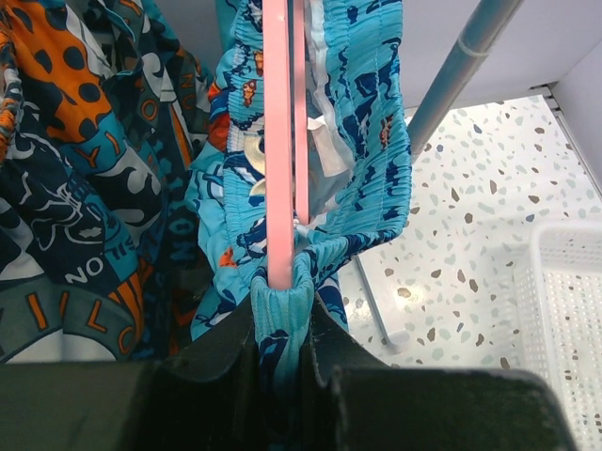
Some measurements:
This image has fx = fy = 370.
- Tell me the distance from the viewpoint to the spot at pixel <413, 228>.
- 59.0 centimeters
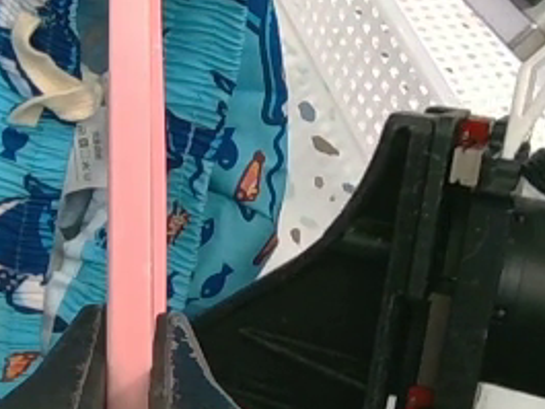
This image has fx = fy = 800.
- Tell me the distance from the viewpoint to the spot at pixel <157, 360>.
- 11.3 centimeters
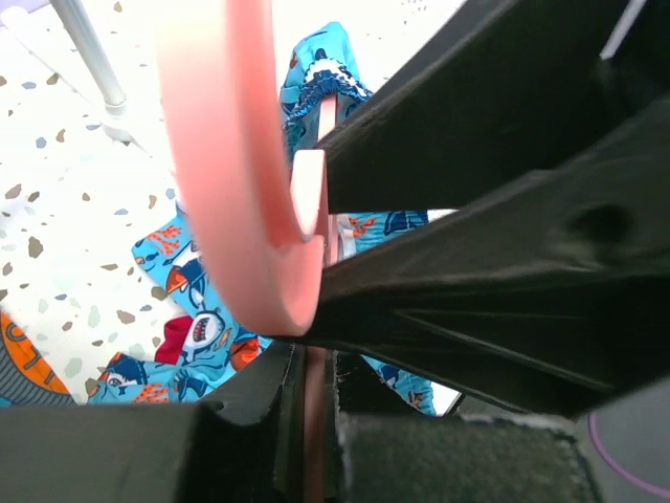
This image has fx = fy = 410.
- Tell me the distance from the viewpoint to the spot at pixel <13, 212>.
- 43.8 centimeters
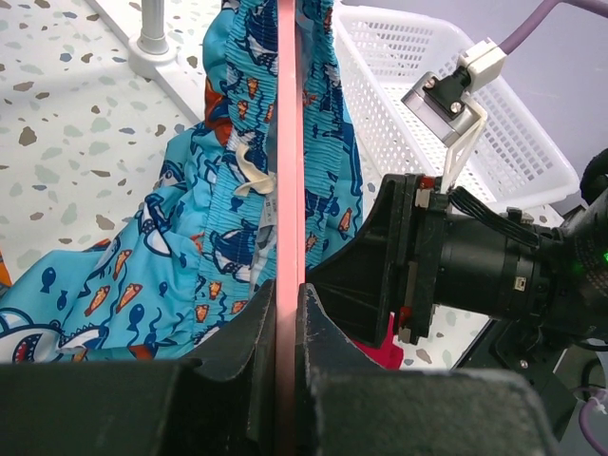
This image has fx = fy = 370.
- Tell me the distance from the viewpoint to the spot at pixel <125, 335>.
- 24.9 centimeters
